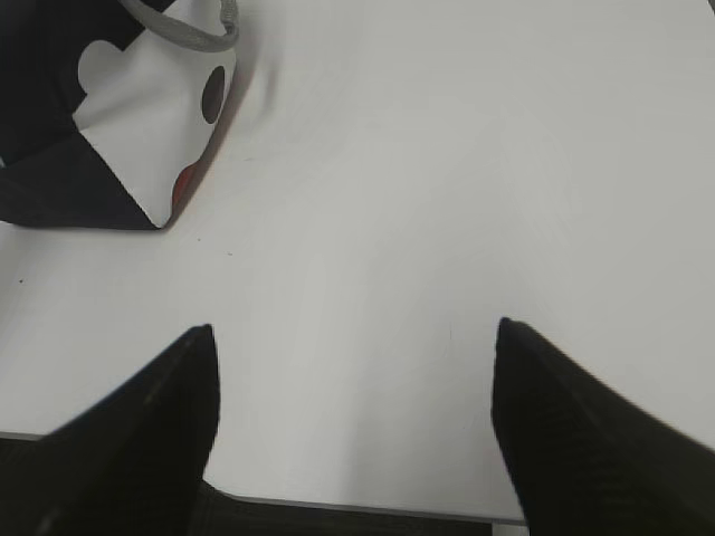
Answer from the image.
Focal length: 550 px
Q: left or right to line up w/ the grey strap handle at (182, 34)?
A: Left, no doubt.
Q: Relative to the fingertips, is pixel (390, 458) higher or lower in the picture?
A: In the picture, pixel (390, 458) appears lower than the fingertips.
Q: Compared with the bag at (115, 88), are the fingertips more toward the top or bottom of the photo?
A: The fingertips are closer to the bottom edge than the bag at (115, 88).
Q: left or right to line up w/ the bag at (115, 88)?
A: Left, no doubt.
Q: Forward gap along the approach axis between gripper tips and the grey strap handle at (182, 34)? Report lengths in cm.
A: Close to 31.5 cm.
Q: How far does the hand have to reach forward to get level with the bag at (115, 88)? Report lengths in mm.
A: Roughly 308 mm ahead of the tips.
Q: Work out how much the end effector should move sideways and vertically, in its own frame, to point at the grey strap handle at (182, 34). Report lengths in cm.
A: The gripper should go 11.4 cm to the left and 5.0 cm up.
